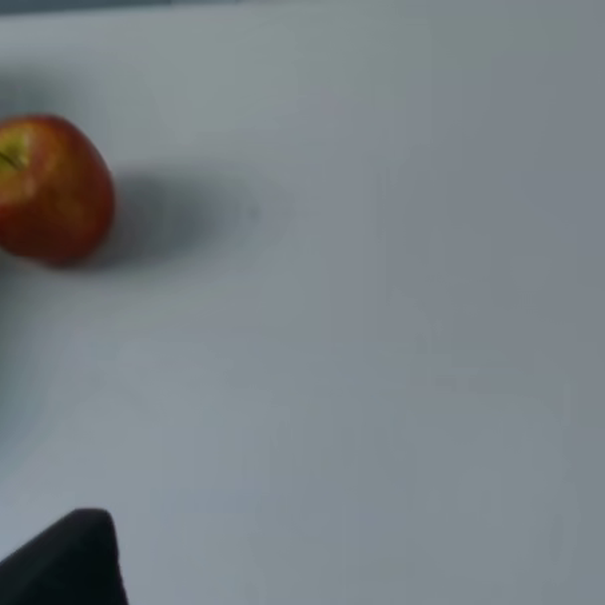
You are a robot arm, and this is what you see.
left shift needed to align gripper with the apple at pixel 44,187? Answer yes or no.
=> yes
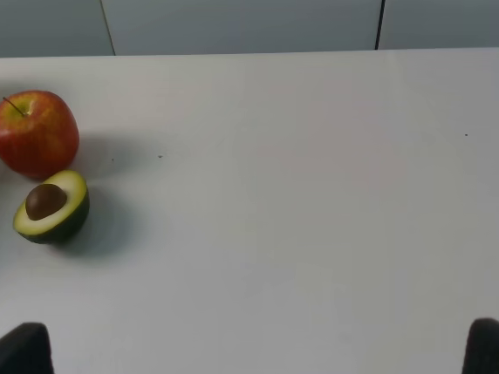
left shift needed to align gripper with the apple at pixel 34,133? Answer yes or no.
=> yes
